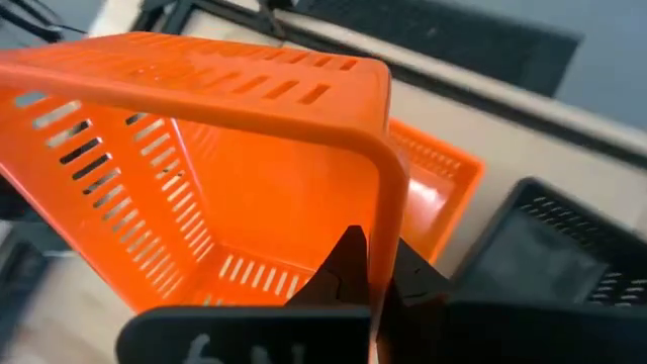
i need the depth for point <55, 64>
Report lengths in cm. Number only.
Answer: 9.0
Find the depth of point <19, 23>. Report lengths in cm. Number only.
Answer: 89.5
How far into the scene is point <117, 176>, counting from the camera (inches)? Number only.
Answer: 6.1
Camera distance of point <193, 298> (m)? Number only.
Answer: 0.194
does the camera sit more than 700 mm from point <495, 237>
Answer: no
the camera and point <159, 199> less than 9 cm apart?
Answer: no
